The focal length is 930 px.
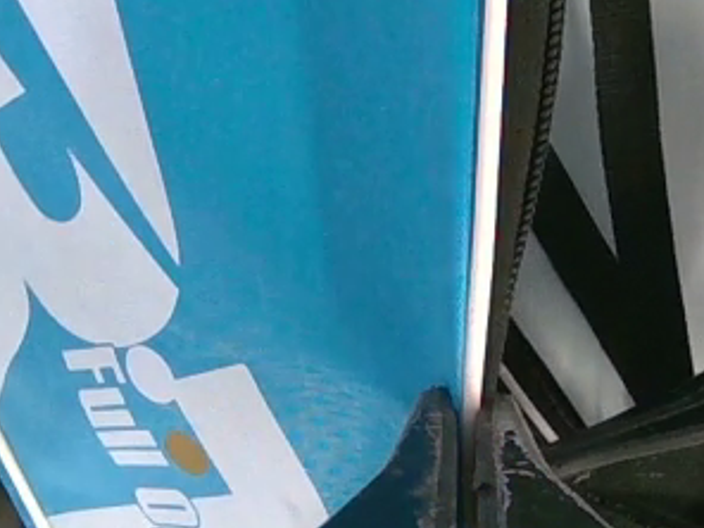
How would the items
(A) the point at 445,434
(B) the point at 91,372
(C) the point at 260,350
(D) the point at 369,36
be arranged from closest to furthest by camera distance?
1. (A) the point at 445,434
2. (D) the point at 369,36
3. (C) the point at 260,350
4. (B) the point at 91,372

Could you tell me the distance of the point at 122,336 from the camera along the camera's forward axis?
21.0 centimetres

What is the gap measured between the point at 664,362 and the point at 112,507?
179mm

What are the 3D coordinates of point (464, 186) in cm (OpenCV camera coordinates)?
(1.6, -1.1, 13.4)

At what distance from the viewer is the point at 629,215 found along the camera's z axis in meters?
0.295

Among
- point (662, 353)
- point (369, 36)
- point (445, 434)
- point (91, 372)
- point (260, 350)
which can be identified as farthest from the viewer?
point (662, 353)

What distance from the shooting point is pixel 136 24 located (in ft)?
0.602

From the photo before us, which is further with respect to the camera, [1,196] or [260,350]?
[1,196]

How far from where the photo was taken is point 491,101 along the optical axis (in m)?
0.130

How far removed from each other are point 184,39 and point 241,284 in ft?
0.151

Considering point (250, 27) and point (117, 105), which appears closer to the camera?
point (250, 27)

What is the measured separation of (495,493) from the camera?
0.099 m

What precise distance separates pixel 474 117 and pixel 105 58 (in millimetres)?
90

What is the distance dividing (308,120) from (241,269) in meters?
0.036

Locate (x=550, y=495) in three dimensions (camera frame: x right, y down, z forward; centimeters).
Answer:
(2.1, 2.5, 9.7)

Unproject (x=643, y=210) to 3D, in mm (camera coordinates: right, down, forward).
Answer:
(95, -18, 295)

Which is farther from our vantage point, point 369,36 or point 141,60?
point 141,60

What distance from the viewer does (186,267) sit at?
192mm

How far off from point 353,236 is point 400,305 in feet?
0.050

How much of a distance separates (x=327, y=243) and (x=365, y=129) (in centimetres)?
2.3

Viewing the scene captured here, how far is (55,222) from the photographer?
0.213m

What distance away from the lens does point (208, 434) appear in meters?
0.202

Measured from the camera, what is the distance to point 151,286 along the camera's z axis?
0.201 meters
